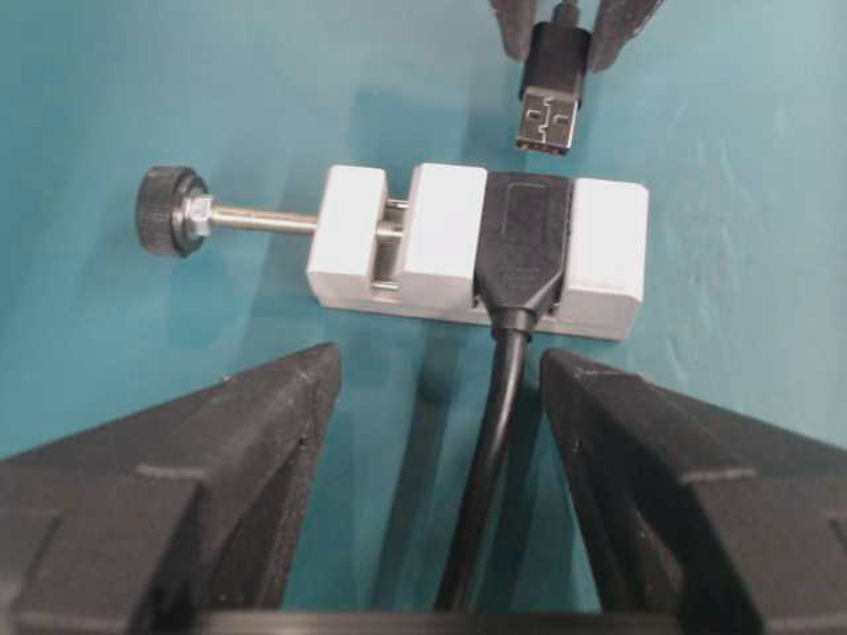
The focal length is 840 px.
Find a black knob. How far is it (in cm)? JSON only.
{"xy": [166, 188], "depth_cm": 17.2}
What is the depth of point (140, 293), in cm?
19.0
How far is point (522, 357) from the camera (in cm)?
15.4
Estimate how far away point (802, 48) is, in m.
0.21
